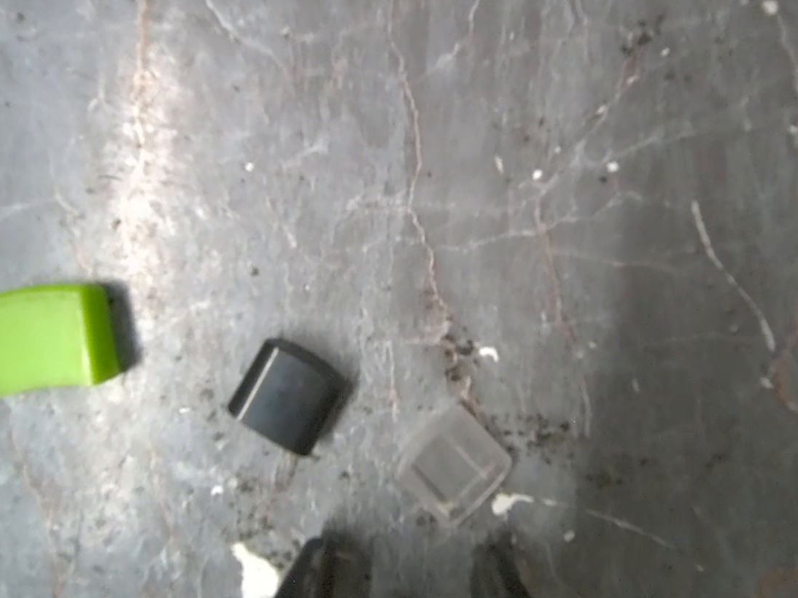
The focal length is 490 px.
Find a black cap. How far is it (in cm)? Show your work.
Position in the image: (288, 394)
Edges: (247, 370), (328, 419)
Size in pixels = √((328 − 247)² + (419 − 370)²) = 95 px
Actual size ≈ 1.6 cm
Distance = focal length × actual size ÷ size in pixels = 490 × 1.6 ÷ 95 = 8.3 cm
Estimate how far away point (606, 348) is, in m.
0.097
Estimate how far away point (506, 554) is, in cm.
9.7
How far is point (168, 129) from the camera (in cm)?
9.0
